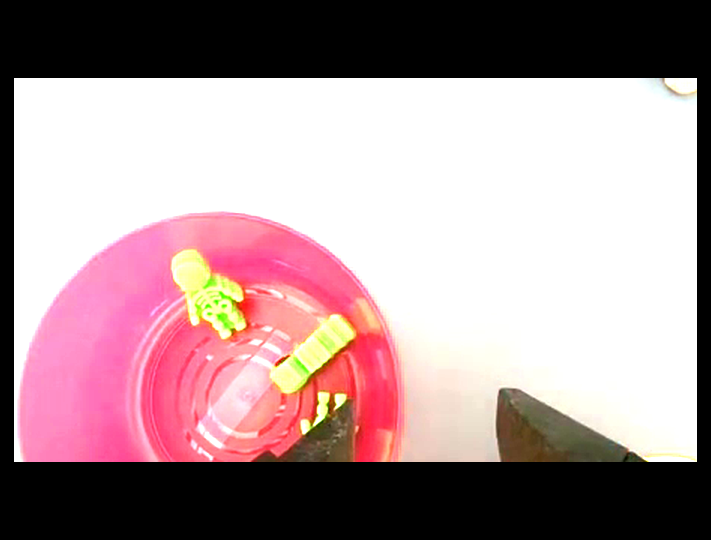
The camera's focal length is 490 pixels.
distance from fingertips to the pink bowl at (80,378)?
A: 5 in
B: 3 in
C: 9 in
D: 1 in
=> A: 5 in
